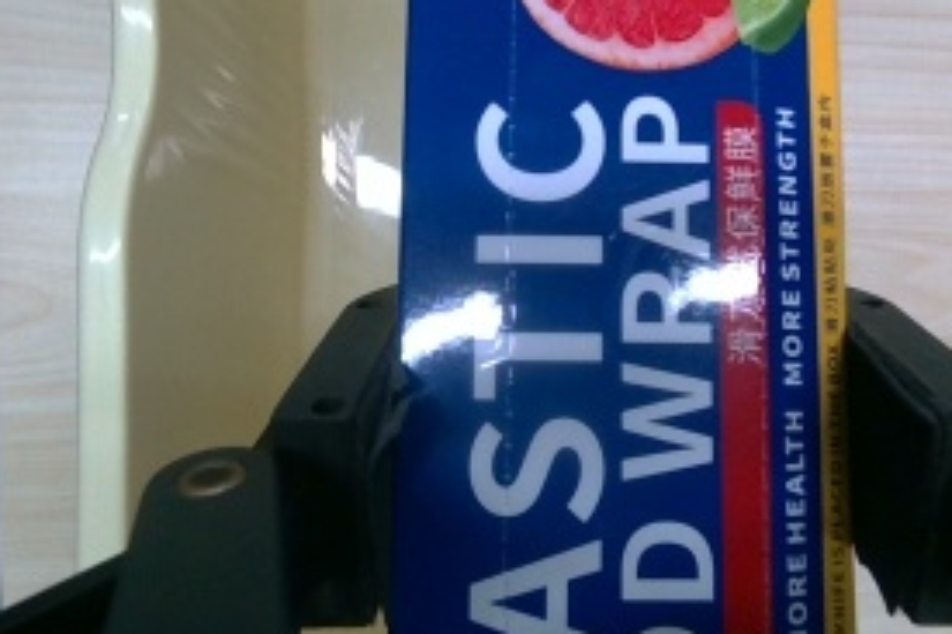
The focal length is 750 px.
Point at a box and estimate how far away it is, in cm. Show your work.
Location: (617, 306)
Edge pixels: (399, 291), (846, 291)
Size in the image = 846 - 399 = 447 px
Physical size ≈ 5.1 cm
Depth = focal length * physical size / size in the image = 750 * 5.1 / 447 = 8.6 cm
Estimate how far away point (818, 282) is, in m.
0.09
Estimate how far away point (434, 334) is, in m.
0.08
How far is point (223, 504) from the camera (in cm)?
6.2
